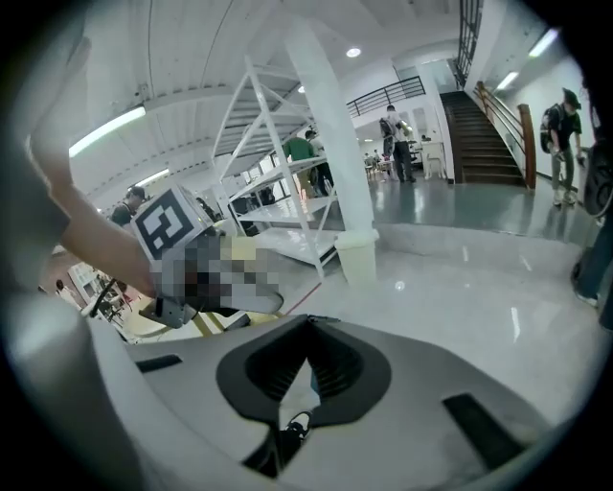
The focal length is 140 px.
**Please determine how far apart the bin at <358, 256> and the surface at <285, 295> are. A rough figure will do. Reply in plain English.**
About 0.76 m.

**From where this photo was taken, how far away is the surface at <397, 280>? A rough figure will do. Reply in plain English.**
Looks like 1.02 m.

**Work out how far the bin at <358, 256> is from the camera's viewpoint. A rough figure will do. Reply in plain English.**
About 1.01 m from the camera.

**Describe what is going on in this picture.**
A fisheye view looks past a gripper into a bright indoor space with a shiny floor, white metal shelving and a staircase. Several people are standing about in the background, and an arm reaches in from the left near a cube with a black-and-white marker. Part of the picture near the hand is pixelated.

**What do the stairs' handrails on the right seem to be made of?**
The brown handrails look like they are made of wood.

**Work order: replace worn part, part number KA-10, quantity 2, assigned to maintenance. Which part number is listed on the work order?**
The part number listed is KA-10.

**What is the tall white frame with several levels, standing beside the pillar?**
It is a shelving unit.

